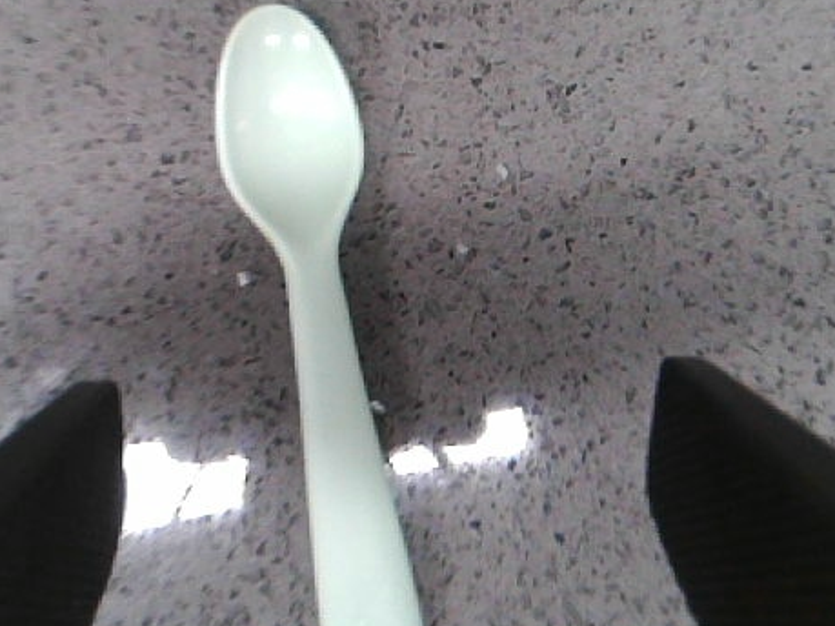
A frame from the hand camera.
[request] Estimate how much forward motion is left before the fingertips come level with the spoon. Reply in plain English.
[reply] Still 0.090 metres.
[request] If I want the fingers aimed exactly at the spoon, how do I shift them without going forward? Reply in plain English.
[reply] 0.020 metres left and 0.012 metres up, then it's aligned.
